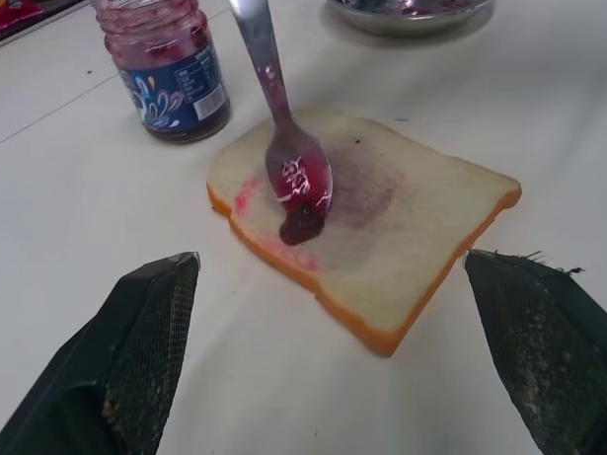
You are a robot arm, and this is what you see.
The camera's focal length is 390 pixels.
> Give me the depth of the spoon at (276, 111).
0.162 meters.
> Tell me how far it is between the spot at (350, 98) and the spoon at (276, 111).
0.120 meters.
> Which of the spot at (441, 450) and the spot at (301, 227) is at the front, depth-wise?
The spot at (441, 450).
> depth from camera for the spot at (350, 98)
0.267 meters.
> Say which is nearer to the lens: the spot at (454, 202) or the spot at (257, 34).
The spot at (257, 34).
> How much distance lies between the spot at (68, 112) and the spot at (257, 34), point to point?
0.220 meters.
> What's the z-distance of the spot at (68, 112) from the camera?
0.295 meters.
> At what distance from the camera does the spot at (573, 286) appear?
0.070 meters.
